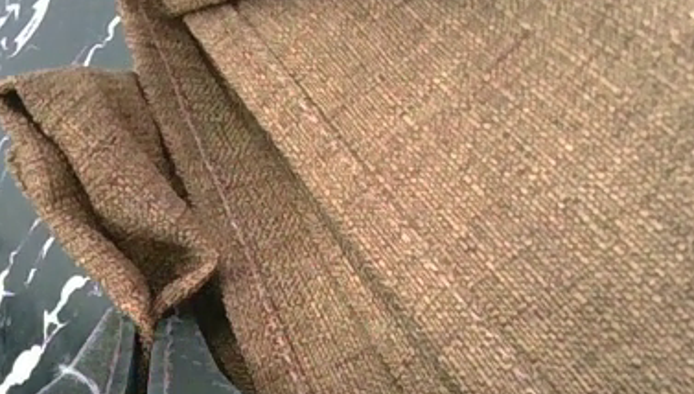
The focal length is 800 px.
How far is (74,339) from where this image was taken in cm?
20.1

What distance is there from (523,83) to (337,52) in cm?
3.4

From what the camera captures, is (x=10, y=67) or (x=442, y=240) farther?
(x=10, y=67)

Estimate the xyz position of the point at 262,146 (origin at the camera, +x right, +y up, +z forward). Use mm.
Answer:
(-17, 10, 154)

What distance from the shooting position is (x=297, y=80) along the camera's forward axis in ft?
0.490

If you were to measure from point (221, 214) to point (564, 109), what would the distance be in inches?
2.37

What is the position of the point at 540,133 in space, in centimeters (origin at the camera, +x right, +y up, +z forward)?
(2.8, 0.9, 12.8)

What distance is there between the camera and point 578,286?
11.7cm

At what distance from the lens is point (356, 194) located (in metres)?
0.137

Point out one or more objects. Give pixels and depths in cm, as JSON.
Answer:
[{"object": "folded napkin", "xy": [549, 205], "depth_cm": 12.4}]

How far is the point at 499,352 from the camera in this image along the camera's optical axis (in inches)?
4.65

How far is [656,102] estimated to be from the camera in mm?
120

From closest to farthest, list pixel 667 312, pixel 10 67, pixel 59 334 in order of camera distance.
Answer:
1. pixel 667 312
2. pixel 59 334
3. pixel 10 67

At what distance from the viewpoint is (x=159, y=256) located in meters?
0.134

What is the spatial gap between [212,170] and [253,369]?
0.039 metres

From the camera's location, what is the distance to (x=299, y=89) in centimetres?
14.9

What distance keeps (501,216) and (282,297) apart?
0.130 ft

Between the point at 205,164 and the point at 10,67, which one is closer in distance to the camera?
the point at 205,164
